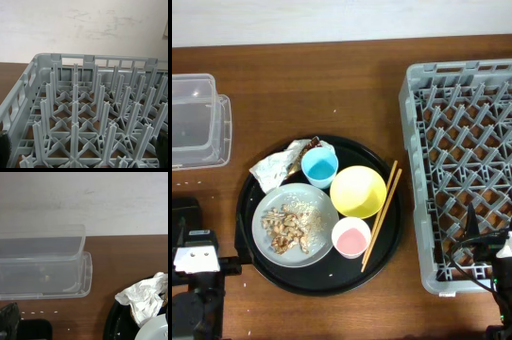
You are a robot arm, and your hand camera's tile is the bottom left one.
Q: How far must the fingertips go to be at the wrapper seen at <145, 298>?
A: My estimate: 0.201 m.
